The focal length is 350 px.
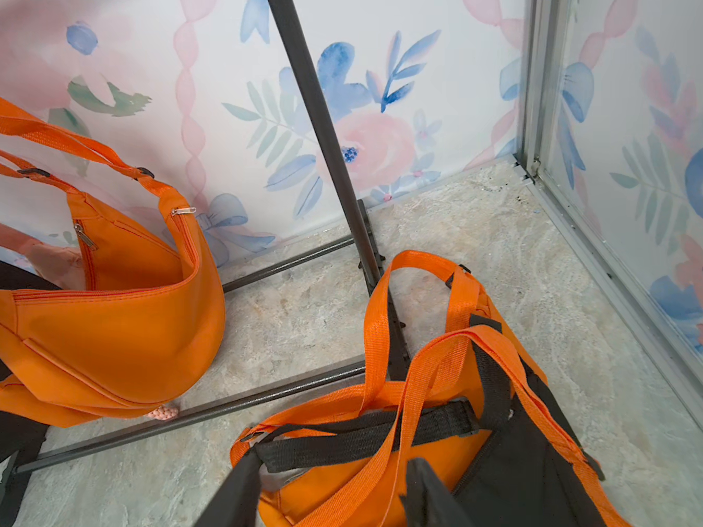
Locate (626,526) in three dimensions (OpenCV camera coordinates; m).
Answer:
(0.192, 0.172, 0.248)

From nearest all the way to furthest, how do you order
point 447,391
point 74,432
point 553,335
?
1. point 447,391
2. point 553,335
3. point 74,432

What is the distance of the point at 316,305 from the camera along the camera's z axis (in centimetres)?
49.7

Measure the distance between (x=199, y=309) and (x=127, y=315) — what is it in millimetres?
88

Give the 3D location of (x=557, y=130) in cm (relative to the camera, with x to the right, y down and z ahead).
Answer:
(27.1, -16.4, 48.4)

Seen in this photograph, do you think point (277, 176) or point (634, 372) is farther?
point (277, 176)

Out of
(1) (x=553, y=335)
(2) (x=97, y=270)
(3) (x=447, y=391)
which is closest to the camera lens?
(3) (x=447, y=391)

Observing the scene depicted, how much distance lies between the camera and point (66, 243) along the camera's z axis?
54.0 cm

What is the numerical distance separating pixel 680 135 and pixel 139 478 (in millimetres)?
659

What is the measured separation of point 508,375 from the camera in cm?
29.4

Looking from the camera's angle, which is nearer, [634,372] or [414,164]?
[634,372]

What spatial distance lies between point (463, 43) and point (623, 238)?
0.931ft

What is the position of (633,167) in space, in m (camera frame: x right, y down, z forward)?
(0.283, -0.089, 0.369)

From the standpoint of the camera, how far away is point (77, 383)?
0.304 meters

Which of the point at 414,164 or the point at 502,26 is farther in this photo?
the point at 414,164

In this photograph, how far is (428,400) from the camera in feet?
1.059

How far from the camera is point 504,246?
1.506 ft

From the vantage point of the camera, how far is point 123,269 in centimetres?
44.3

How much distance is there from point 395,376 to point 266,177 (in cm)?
32.4

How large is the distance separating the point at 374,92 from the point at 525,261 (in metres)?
0.275

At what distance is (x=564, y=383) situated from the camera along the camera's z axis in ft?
1.154

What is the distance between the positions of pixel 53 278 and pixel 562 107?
0.657 m

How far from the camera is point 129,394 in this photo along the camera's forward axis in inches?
13.58
